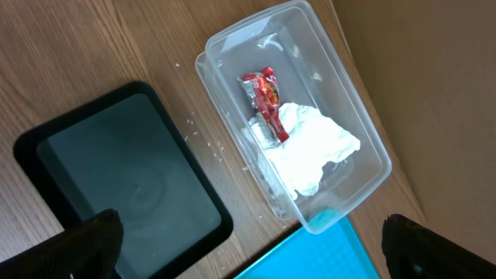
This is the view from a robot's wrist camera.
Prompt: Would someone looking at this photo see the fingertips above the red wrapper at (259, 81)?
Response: No.

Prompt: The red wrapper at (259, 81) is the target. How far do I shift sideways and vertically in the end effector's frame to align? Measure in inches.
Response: The gripper should go 0.3 inches right and 2.5 inches down.

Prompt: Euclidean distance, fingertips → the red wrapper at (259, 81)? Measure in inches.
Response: Estimated at 15.4 inches.

